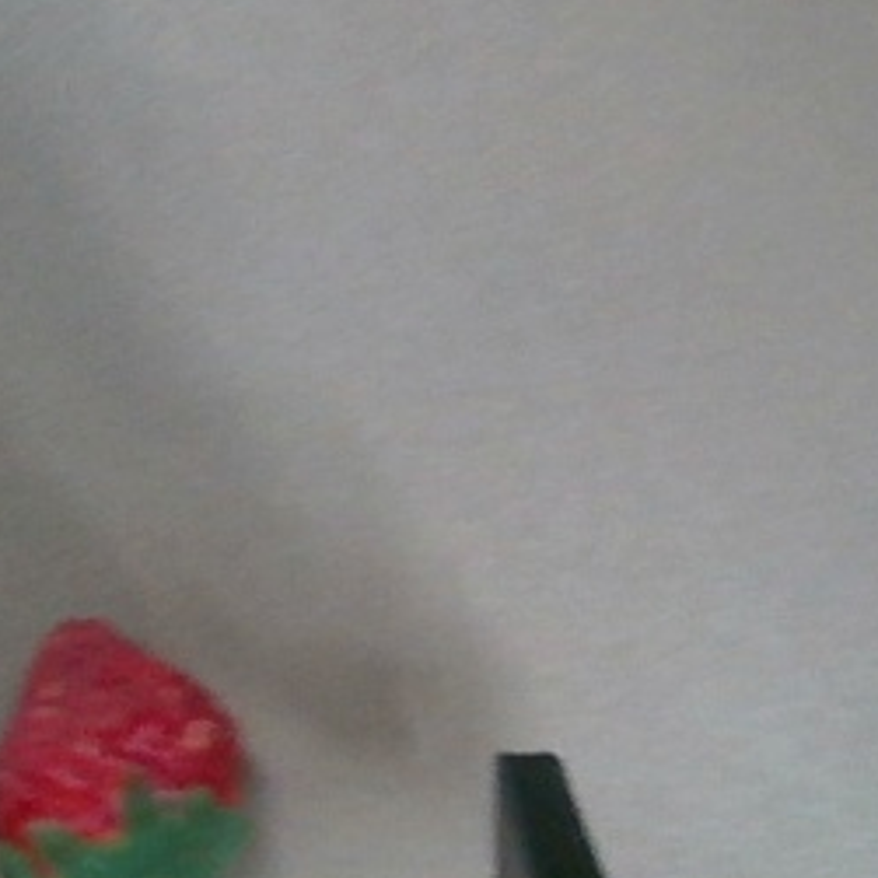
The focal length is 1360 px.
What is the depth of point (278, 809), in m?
0.174
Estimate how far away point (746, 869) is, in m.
0.172
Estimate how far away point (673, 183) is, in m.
0.183
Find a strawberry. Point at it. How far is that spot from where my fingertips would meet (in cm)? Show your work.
Where the fingertips would meet: at (231, 813), depth ≈ 16.4 cm
Strawberry: at (113, 771), depth ≈ 15.9 cm
Forward = object depth − fingertip depth = 15.9 − 16.4 = -0.5 cm
Right of the fingertips ≈ -1.4 cm
Down from the fingertips ≈ -0.7 cm
Straight-line distance = √(forward² + right² + down²) = √((-0.5)² + (-1.4)² + (-0.7)²) = 1.6 cm
